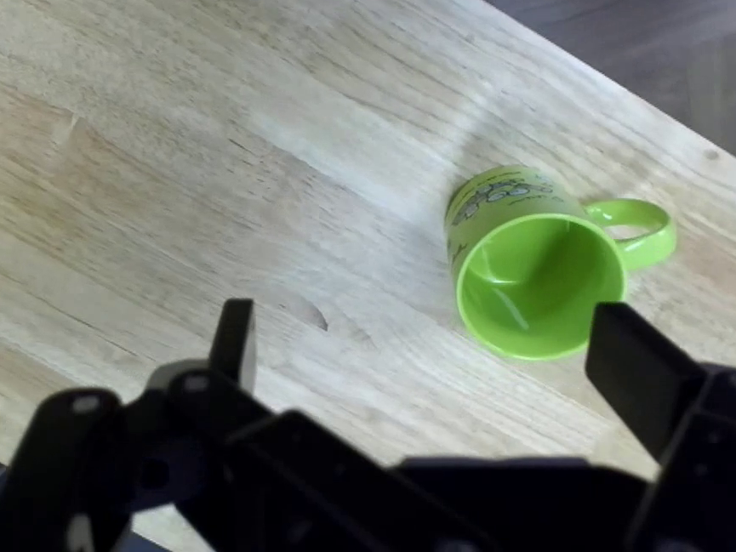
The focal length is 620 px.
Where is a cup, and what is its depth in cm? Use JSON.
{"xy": [538, 259], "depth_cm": 40.6}
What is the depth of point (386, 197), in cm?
41.3
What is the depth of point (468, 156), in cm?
39.7
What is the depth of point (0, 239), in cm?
46.1
